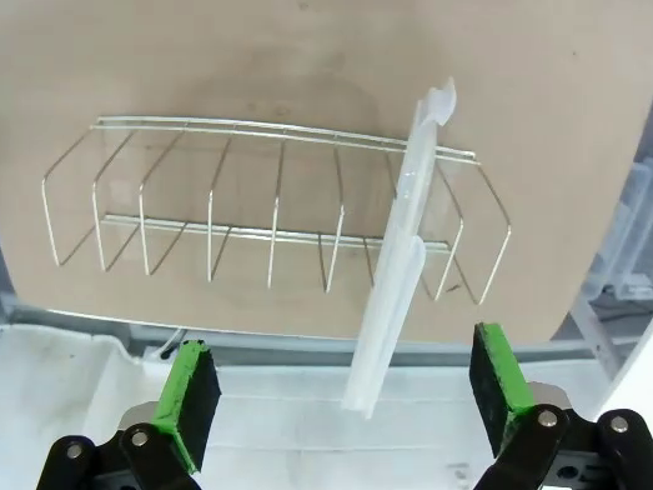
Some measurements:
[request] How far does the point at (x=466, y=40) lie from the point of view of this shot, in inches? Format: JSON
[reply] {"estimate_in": 11.6}
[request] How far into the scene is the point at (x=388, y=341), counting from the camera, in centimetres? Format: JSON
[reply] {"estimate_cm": 22.7}
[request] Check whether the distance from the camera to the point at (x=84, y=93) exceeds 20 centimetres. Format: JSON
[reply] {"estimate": true}
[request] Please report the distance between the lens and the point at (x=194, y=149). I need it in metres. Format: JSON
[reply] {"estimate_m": 0.335}
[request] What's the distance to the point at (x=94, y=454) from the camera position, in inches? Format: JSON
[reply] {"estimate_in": 3.5}
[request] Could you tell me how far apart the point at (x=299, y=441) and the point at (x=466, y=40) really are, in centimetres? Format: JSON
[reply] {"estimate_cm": 137.0}
